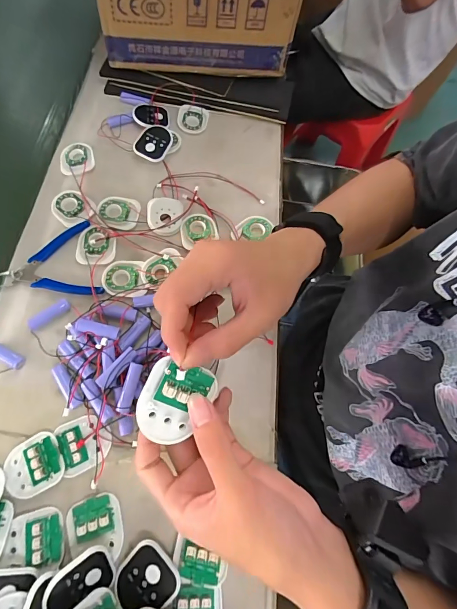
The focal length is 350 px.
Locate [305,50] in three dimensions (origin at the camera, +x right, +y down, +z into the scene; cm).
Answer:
(19.8, -66.4, 84.8)

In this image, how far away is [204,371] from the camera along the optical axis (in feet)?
0.833

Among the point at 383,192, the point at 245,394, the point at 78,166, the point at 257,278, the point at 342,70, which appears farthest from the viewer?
the point at 342,70

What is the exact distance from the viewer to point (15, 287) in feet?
1.330

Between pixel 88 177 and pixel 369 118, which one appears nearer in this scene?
pixel 88 177

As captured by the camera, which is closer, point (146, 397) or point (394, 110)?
point (146, 397)

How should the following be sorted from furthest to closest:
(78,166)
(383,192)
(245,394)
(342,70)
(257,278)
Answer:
(342,70) > (78,166) > (245,394) > (383,192) > (257,278)

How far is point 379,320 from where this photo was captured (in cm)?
36.3

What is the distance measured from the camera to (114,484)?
0.367 m

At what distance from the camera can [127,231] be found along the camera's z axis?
0.443 m

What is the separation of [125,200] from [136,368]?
23.4 centimetres

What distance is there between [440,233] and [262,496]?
0.237 metres

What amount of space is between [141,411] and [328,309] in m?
0.355

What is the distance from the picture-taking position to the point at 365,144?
3.345 ft

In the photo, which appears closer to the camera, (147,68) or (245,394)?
(245,394)

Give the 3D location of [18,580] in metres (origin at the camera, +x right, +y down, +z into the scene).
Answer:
(-0.179, 0.229, 0.313)

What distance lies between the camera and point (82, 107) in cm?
51.6

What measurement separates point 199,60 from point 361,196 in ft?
1.139

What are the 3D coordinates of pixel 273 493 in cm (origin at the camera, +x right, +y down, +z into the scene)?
(2.6, 11.6, 24.0)

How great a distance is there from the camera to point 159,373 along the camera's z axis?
243 mm

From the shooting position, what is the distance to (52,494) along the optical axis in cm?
35.4

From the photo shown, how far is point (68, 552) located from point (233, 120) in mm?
587

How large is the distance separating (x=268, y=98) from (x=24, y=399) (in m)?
0.545
